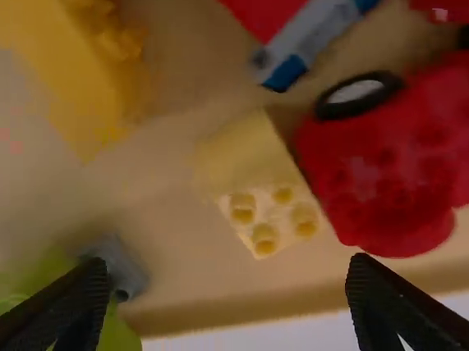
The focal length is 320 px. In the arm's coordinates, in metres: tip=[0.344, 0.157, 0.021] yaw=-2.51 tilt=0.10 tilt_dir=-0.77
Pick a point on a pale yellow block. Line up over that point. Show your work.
Pale yellow block: pixel (265, 195)
Where the gripper would land: (229, 223)
Error right in the picture ≈ 0.013 m
Error up in the picture ≈ 0.011 m
Picture right, in the arm's axes = (cos(yaw), sin(yaw)) = (cos(-2.51), sin(-2.51)) = (-0.807, -0.590)
Picture up, in the arm's axes = (-sin(yaw), cos(yaw)) = (0.590, -0.807)
Move = error right · picture right + error up · picture up = 0.013 · (-0.807, -0.590) + 0.011 · (0.590, -0.807) = (-0.004, -0.017) m
Goal = tip + move = (0.344, 0.157) + (-0.004, -0.017) = (0.340, 0.140) m
Length of the move = √((-0.004)² + (-0.017)²) = 0.017 m
Already lined up (within 0.02 m)? 0.017 < 0.02, so yes
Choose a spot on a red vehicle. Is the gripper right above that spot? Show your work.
Red vehicle: pixel (393, 163)
Where the gripper would land: (229, 223)
Error right in the picture ≈ 0.052 m
Error up in the picture ≈ 0.027 m
Picture right, in the arm's axes = (cos(yaw), sin(yaw)) = (cos(-2.51), sin(-2.51)) = (-0.807, -0.590)
Picture up, in the arm's axes = (-sin(yaw), cos(yaw)) = (0.590, -0.807)
Move = error right · picture right + error up · picture up = 0.052 · (-0.807, -0.590) + 0.027 · (0.590, -0.807) = (-0.026, -0.052) m
Goal = tip + move = (0.344, 0.157) + (-0.026, -0.052) = (0.318, 0.105) m
Length of the move = √((-0.026)² + (-0.052)²) = 0.058 m
Lined up (within 0.02 m)? 0.058 ≥ 0.02, so no
